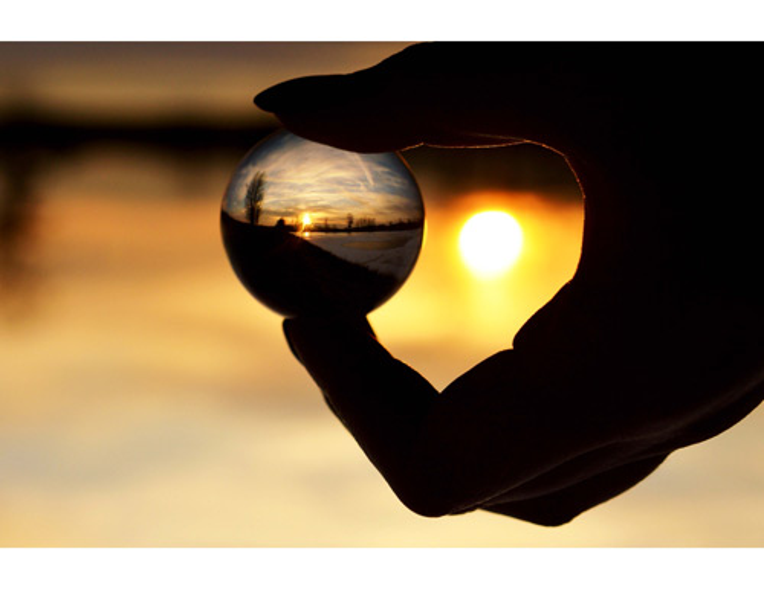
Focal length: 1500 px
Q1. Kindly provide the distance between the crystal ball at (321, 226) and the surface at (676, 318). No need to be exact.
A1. Roughly 87 mm.

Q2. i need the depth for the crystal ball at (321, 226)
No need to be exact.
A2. 328 mm.

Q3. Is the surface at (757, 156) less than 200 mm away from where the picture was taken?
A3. no

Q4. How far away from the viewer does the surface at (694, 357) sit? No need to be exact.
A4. I'd estimate 280 mm.

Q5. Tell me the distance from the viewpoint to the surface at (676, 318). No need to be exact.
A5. Estimated at 277 mm.

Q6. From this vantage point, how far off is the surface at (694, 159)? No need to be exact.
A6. Estimated at 272 mm.

